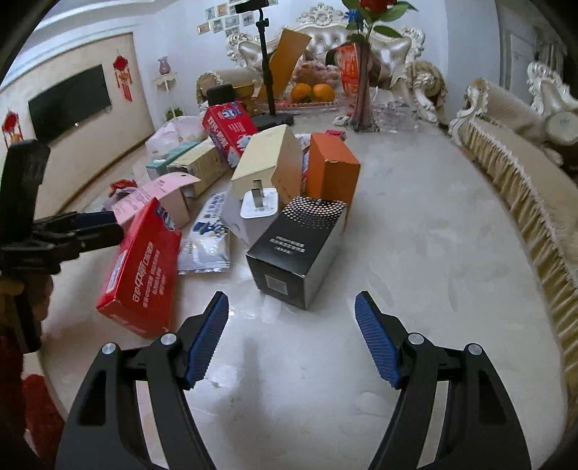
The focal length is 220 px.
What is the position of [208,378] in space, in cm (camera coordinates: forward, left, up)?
(11.0, 5.3, -8.8)

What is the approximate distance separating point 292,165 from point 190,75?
346.8cm

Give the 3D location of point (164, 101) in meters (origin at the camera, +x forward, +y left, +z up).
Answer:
(2.523, 1.997, 2.112)

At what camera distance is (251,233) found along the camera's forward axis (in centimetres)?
16.3

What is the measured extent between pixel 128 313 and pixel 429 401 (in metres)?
0.154

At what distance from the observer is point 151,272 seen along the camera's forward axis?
132 mm

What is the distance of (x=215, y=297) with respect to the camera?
104 millimetres

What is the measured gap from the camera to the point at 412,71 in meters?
0.842

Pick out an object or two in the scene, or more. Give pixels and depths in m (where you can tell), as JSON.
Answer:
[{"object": "black box", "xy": [300, 245], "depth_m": 0.130}, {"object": "white plug charger", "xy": [258, 205], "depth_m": 0.159}, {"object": "white-and-blue printed sachet", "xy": [208, 234], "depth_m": 0.178}, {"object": "wall-mounted television", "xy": [69, 102]}, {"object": "rose vase", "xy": [363, 82], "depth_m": 0.345}]

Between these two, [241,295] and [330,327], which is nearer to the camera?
[330,327]

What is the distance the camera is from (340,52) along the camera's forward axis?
505 mm

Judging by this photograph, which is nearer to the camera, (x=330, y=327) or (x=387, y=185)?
(x=330, y=327)

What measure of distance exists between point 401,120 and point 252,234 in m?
0.454

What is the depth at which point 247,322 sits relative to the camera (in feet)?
0.457

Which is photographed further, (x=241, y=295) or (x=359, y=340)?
(x=241, y=295)

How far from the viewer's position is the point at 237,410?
9.6 centimetres

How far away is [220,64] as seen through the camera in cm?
219.1

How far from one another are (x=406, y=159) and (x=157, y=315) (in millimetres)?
371
